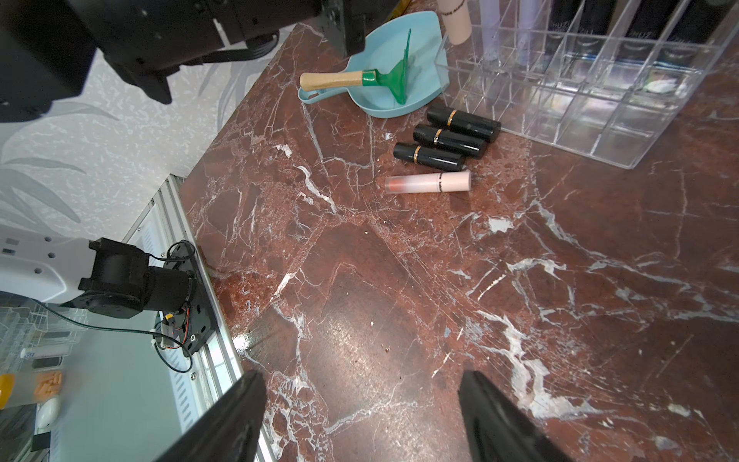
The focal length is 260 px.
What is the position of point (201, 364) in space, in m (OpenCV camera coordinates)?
(-0.237, 0.183, 0.386)

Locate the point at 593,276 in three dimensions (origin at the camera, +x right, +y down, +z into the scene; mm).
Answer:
(184, 32, 205)

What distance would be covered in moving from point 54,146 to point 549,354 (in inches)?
31.98

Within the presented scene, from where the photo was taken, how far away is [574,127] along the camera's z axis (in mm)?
238

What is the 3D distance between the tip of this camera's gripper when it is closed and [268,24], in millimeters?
171

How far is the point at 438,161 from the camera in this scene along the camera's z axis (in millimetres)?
277

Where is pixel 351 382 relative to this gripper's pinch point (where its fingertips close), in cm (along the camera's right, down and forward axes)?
(-1.0, 9.7, 17.9)

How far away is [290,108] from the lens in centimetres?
46.1

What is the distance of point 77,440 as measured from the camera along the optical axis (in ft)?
1.602

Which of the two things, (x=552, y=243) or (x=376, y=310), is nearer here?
(x=552, y=243)

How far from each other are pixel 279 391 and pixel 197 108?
22.63 inches

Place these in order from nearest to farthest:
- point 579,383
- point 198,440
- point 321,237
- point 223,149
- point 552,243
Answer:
point 198,440 < point 579,383 < point 552,243 < point 321,237 < point 223,149

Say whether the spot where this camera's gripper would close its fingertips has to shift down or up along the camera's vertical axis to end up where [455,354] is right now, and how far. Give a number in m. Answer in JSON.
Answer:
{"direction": "down", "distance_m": 0.053}

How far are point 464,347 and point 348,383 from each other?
4.98 inches

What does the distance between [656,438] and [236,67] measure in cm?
77.4

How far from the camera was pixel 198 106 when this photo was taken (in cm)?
57.6

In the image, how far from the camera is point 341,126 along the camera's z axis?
1.270ft

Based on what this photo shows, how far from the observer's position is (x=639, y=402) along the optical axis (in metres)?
0.176

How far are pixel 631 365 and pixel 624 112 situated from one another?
192 mm

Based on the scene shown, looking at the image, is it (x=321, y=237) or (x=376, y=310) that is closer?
(x=376, y=310)

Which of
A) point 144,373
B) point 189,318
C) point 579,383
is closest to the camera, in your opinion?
point 579,383

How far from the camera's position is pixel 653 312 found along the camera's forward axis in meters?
0.185

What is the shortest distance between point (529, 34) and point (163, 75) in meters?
0.295

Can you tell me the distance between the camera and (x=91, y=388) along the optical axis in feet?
1.691

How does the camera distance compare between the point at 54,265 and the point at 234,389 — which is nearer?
the point at 234,389

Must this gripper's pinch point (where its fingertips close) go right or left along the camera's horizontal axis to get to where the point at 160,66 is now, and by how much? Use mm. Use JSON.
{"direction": "left", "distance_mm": 105}

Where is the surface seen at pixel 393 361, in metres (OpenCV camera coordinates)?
(0.033, 0.120, 0.260)
